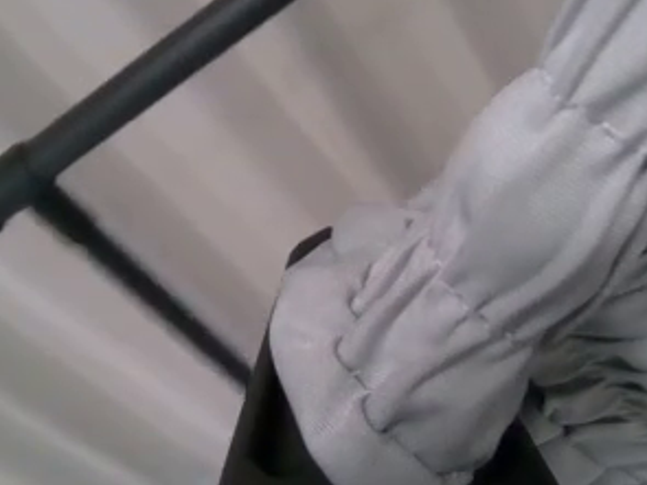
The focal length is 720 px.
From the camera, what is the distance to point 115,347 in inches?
53.91

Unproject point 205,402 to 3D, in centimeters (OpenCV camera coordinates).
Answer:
(-25.7, 35.0, 150.9)

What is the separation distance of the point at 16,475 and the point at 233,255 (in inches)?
27.13

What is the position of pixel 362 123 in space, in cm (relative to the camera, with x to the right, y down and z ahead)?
(6.3, -19.1, 117.1)

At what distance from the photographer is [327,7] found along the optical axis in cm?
105.8

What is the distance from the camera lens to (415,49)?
1.110 m

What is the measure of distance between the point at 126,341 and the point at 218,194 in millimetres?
371

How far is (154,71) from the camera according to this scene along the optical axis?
382 mm

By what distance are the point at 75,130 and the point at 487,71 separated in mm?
896

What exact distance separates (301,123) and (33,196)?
0.795m

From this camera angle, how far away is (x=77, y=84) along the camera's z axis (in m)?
0.976

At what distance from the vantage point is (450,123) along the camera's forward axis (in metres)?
1.221

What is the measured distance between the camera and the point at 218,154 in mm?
1172

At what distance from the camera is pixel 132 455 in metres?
1.508

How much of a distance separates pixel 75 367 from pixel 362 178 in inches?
26.19

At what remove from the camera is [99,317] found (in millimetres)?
1308

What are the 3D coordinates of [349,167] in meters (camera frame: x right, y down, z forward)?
(0.044, -0.125, 1.221)

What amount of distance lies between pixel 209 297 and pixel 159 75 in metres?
0.926
